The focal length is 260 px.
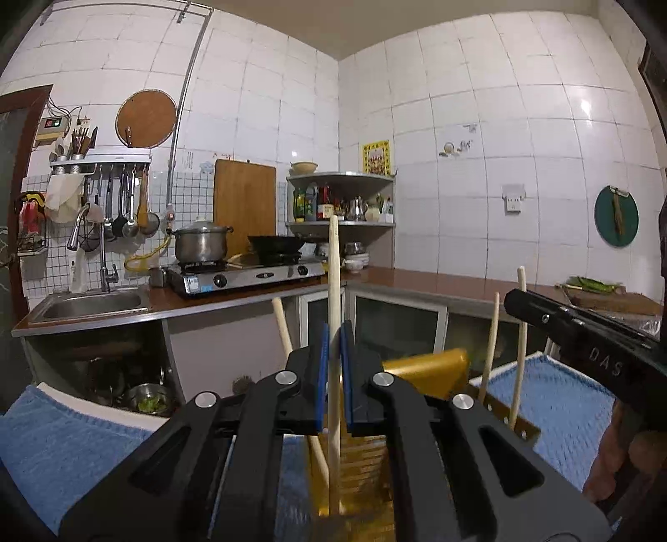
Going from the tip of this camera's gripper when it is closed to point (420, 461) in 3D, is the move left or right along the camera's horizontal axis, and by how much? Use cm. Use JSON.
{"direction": "right", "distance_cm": 2.1}

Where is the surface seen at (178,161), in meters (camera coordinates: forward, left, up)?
(1.148, 0.852, 0.576)

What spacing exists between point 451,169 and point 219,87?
1.58m

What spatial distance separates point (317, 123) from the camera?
6.110 ft

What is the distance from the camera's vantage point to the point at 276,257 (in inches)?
50.05

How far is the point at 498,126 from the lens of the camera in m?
1.17

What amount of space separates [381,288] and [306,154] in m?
1.21

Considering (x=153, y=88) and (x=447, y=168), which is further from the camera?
(x=447, y=168)

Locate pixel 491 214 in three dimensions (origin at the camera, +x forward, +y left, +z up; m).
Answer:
(1.300, -0.939, 0.305)

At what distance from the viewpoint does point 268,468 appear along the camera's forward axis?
0.148 feet

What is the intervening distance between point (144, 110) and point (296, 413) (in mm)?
1583

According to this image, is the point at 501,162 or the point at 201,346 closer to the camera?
the point at 201,346

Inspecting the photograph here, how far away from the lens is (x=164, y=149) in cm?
106.9

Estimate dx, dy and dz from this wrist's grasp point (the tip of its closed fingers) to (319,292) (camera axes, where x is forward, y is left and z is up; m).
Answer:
(1.089, 0.062, -0.093)

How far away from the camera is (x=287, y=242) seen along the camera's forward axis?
1.28 meters

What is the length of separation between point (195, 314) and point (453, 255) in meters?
1.45

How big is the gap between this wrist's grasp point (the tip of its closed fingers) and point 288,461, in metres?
0.21

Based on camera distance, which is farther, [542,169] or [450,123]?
[450,123]

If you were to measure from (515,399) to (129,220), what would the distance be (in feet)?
4.48

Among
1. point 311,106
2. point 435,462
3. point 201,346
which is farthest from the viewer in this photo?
point 311,106

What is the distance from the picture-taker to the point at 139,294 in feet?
2.81

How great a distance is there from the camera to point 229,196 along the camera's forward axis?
1.40 metres

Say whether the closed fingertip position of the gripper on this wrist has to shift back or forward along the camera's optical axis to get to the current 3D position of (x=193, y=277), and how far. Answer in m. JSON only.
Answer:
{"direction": "forward", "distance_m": 0.717}

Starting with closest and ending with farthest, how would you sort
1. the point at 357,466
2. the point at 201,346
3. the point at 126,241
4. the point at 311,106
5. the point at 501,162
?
1. the point at 357,466
2. the point at 201,346
3. the point at 126,241
4. the point at 501,162
5. the point at 311,106

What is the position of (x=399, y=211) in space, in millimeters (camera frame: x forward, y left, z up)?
(1738, -461, 380)

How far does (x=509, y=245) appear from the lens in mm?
1242

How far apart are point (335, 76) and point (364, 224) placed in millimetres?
1572
